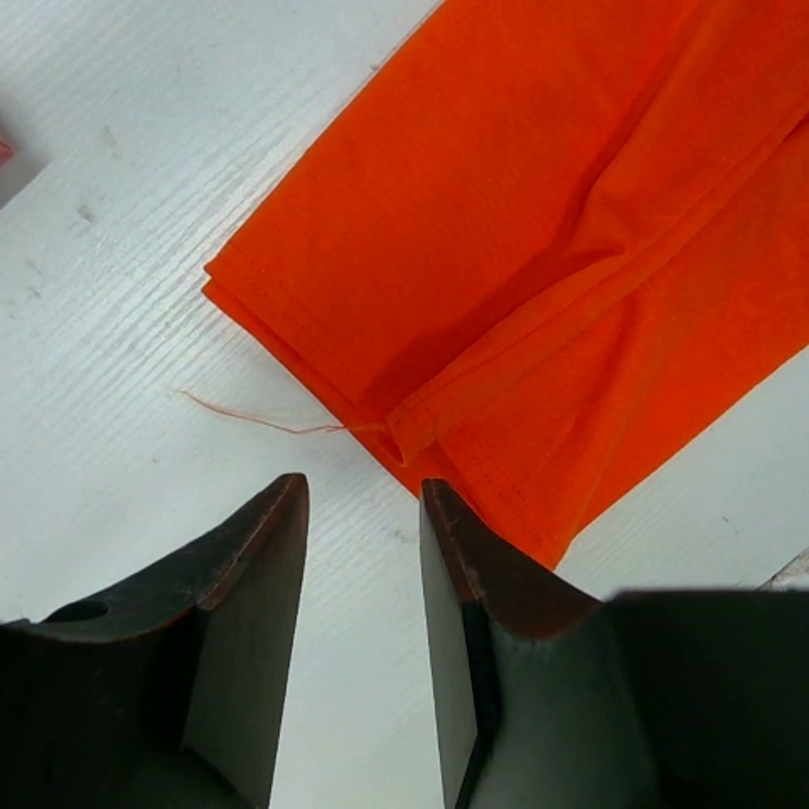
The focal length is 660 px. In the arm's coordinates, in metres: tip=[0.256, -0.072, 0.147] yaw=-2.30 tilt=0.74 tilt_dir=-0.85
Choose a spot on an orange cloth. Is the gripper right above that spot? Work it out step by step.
Orange cloth: at (583, 214)
Where the gripper would land: (341, 410)
Error right in the picture ~ 0.095 m
Error up in the picture ~ 0.080 m
Picture right, in the arm's axes = (cos(yaw), sin(yaw)) = (cos(-2.30), sin(-2.30)) = (-0.666, -0.746)
Picture up, in the arm's axes = (-sin(yaw), cos(yaw)) = (0.746, -0.666)
Move = error right * picture right + error up * picture up = 0.095 * (-0.666, -0.746) + 0.080 * (0.746, -0.666) = (-0.004, -0.124) m
Goal = tip + move = (0.256, -0.072) + (-0.004, -0.124) = (0.252, -0.196) m
Length of the move = sqrt((-0.004)**2 + (-0.124)**2) = 0.124 m
Lined up (within 0.02 m)? 0.124 >= 0.02, so no
